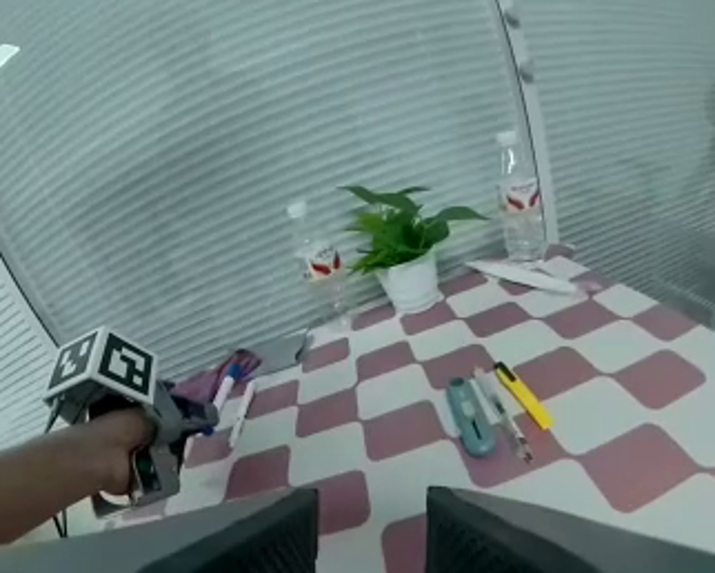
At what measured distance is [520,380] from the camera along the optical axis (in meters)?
0.325

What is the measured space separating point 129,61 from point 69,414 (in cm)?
57.7

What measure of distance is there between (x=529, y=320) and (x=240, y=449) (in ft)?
1.405

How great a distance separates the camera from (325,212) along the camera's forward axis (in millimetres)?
623

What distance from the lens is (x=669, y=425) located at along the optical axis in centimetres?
21.1

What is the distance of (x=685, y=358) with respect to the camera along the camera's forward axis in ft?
0.850

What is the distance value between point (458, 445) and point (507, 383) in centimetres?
9.0

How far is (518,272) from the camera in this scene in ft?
1.765

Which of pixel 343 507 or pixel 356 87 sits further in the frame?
pixel 356 87

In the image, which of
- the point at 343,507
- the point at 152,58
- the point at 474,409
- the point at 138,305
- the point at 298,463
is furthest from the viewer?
the point at 138,305

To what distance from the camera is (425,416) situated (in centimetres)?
34.5

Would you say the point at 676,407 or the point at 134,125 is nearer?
the point at 676,407

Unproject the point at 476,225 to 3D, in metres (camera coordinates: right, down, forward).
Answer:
(0.234, -0.124, 0.641)

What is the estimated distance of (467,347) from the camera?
0.424m

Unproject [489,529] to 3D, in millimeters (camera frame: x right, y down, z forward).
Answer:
(33, 60, 67)

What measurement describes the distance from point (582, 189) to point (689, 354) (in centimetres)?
51.7

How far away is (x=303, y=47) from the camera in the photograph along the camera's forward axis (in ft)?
1.698

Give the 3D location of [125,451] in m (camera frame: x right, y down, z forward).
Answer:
(-0.207, 0.140, 0.242)

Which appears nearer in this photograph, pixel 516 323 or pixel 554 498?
pixel 554 498

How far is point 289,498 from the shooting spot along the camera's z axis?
0.307 feet

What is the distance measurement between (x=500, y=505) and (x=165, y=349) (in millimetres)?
753

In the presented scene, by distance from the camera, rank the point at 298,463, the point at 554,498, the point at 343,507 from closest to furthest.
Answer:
the point at 554,498, the point at 343,507, the point at 298,463

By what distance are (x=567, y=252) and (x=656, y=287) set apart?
508 millimetres
